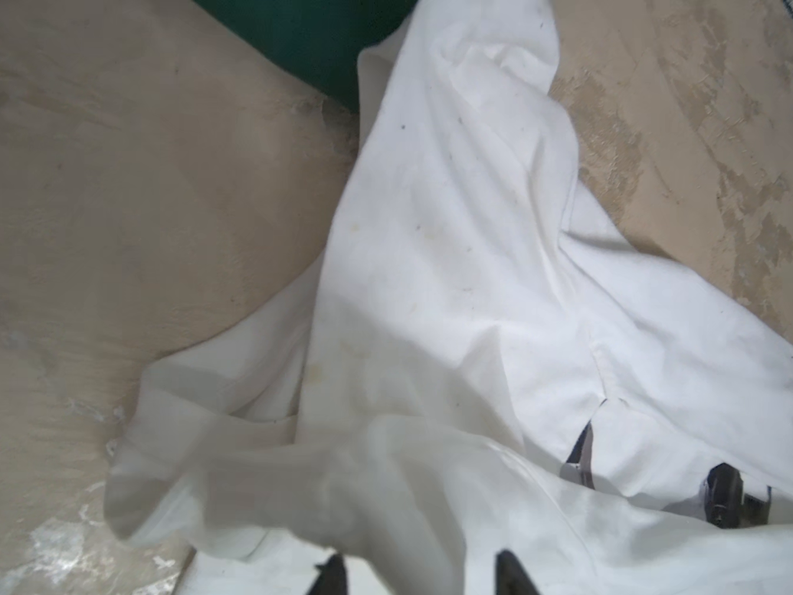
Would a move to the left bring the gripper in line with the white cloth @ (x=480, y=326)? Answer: No.
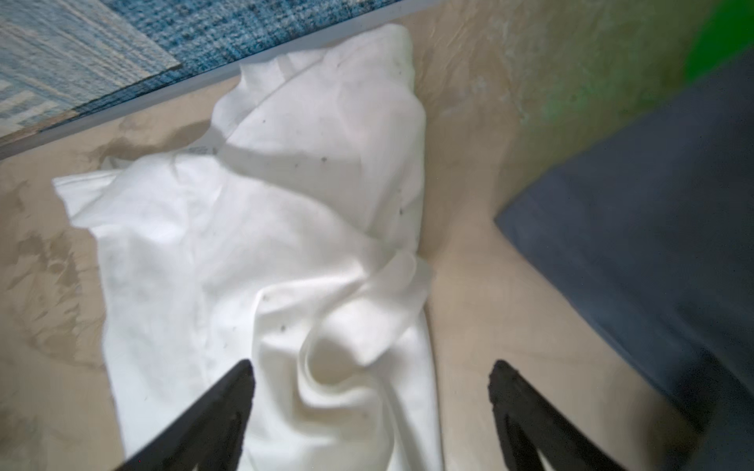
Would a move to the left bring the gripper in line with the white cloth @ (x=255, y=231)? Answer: Yes.
